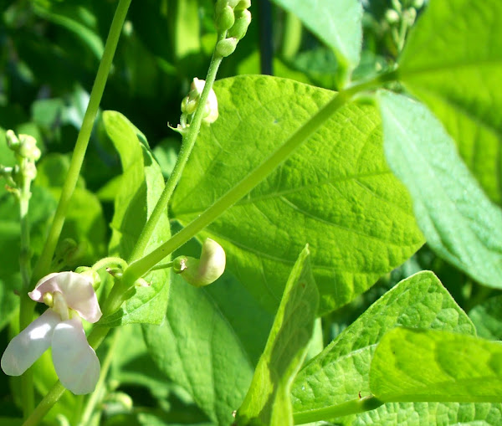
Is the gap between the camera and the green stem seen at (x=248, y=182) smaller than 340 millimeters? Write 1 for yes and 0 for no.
1

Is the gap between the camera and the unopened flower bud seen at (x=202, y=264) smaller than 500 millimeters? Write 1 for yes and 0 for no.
1

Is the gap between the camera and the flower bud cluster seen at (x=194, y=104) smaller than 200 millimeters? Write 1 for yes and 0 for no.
0

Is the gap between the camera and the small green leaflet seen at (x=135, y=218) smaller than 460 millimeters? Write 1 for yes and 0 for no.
1

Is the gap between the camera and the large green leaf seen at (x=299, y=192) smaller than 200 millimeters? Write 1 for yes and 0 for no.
0

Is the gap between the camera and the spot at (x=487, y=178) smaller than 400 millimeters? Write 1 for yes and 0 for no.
1

